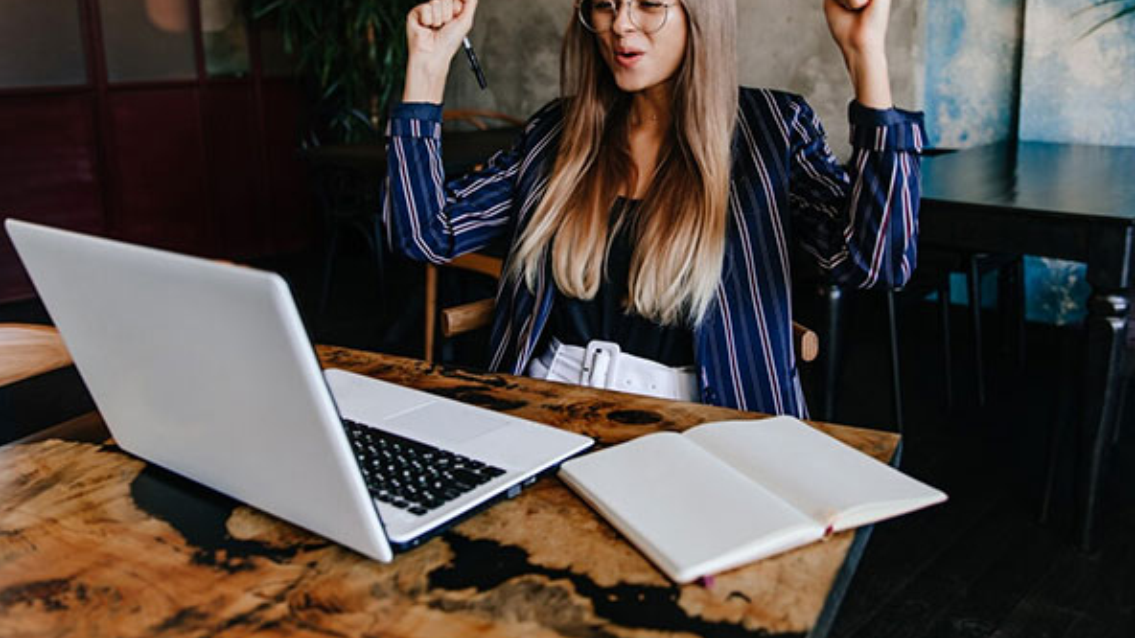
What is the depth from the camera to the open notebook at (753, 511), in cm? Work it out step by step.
Edge pixels: (560, 467), (945, 499)
Real span across the view ≈ 35.5 cm
Apparent span = √((945 − 560)² + (499 − 467)²) = 386 px
Focal length ≈ 930 px
Depth = focal length × real span / apparent span = 930 × 35.5 / 386 = 85.5 cm
